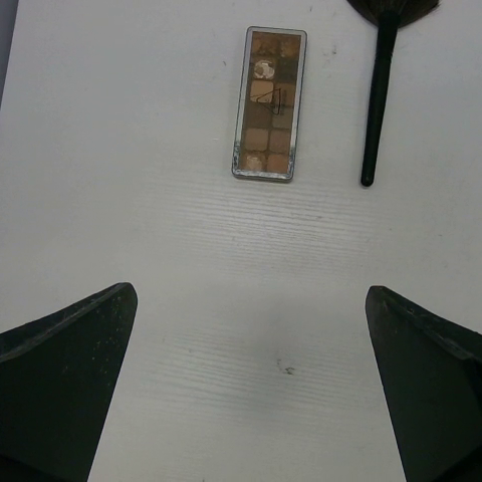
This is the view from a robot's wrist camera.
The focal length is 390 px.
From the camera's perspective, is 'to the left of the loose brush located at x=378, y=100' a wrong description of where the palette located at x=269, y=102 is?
No.

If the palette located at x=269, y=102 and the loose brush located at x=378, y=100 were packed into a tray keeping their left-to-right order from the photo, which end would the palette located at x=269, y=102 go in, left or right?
Left.

